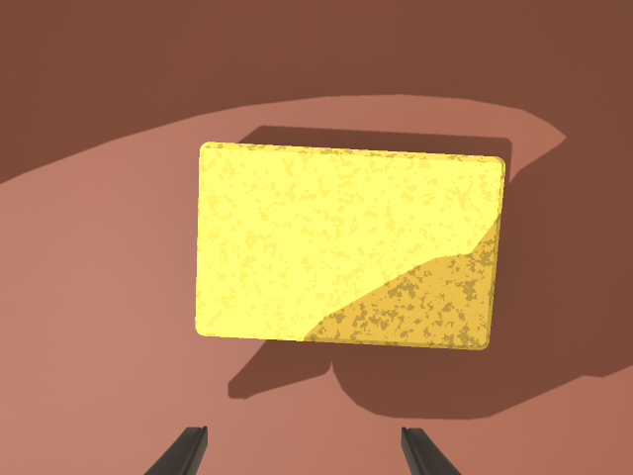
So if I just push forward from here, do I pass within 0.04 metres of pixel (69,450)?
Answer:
Nope.
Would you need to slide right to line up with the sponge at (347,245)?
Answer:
Yep.
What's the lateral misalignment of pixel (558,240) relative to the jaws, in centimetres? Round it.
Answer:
9 centimetres to the right, more or less.
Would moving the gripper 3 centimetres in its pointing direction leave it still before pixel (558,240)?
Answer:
Nope.
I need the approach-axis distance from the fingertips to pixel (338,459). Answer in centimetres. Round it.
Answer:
2 centimetres ahead.
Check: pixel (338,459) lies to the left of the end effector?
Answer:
Nope.
